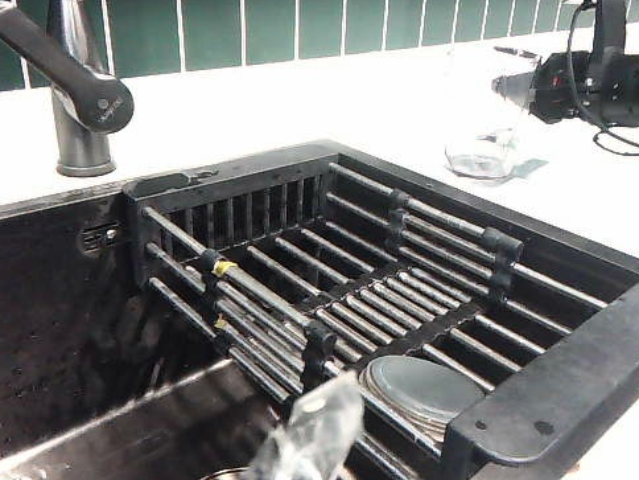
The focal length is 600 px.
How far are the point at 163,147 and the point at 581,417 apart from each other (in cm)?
45.6

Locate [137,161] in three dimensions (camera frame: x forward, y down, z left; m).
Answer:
(0.555, -0.072, 0.166)

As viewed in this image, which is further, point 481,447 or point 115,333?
point 115,333

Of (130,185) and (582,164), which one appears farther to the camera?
(582,164)

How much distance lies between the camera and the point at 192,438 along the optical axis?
52.7 cm

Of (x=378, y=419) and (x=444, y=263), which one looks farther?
(x=444, y=263)

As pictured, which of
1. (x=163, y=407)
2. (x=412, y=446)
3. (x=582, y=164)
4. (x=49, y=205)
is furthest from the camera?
(x=582, y=164)

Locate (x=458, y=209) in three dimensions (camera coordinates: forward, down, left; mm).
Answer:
(494, -25, -116)

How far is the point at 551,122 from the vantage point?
1.680 ft

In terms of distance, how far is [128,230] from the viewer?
1.600 ft

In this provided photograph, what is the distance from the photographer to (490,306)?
469mm

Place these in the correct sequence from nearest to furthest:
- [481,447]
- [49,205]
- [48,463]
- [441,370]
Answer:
1. [481,447]
2. [441,370]
3. [49,205]
4. [48,463]

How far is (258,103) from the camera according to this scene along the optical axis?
2.292ft

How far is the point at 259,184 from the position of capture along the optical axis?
0.535 metres

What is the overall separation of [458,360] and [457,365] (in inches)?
0.54

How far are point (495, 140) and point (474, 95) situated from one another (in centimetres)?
4.3

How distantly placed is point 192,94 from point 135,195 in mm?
208

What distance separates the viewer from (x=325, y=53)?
2.474 ft

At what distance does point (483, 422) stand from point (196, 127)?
0.488 metres

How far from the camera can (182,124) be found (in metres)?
0.645

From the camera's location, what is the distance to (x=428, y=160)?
601mm

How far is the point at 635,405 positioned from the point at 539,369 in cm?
4.6

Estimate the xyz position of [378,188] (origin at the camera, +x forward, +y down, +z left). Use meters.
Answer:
(0.541, -0.047, -0.053)
